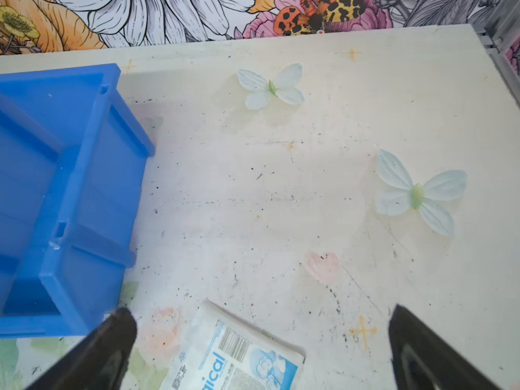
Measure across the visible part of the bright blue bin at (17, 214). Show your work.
Physical span ~ 24.4 cm
Edges: (25, 73), (25, 336)
Span in the image = 336 - 73 = 263 px
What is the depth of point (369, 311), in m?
0.26
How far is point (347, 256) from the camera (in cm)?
28.0
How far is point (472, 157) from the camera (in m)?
0.32
